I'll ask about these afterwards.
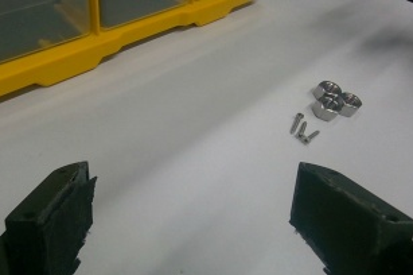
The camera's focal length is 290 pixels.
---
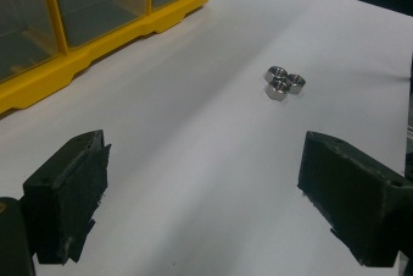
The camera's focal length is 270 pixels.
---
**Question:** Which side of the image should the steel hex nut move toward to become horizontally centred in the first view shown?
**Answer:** Left.

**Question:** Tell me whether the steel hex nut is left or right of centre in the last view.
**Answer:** Right.

